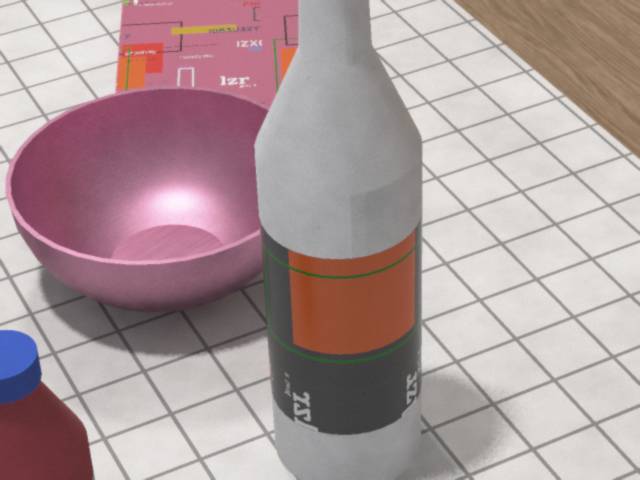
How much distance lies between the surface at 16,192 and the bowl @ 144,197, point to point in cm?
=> Roughly 9.6 cm.
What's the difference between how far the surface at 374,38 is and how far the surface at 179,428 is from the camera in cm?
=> Around 30.2 cm deeper.
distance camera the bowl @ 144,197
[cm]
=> 102.5 cm, roughly.
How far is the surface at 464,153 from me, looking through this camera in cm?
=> Looks like 107.2 cm.
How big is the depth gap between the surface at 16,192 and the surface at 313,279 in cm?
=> 19.3 cm.
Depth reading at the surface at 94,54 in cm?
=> It's 118.2 cm away.
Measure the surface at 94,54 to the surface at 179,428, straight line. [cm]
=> About 38.6 cm apart.
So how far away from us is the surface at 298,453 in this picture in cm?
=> 84.0 cm from the camera.
